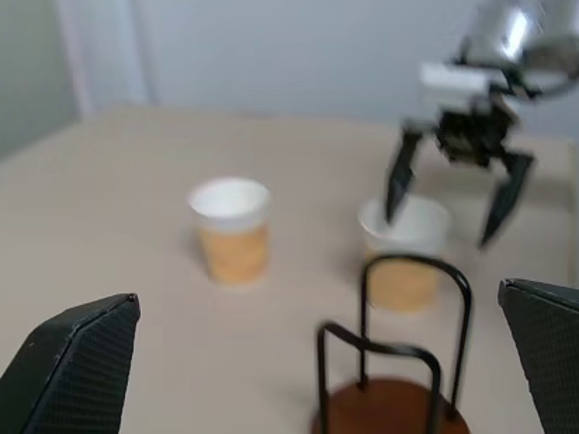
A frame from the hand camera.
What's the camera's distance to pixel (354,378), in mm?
The camera is 396 mm from pixel (354,378).
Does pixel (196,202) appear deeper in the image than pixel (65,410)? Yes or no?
yes
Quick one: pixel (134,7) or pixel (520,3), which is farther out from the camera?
Pixel (134,7), it's more distant.
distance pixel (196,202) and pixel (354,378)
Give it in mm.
Somewhere around 206 mm.
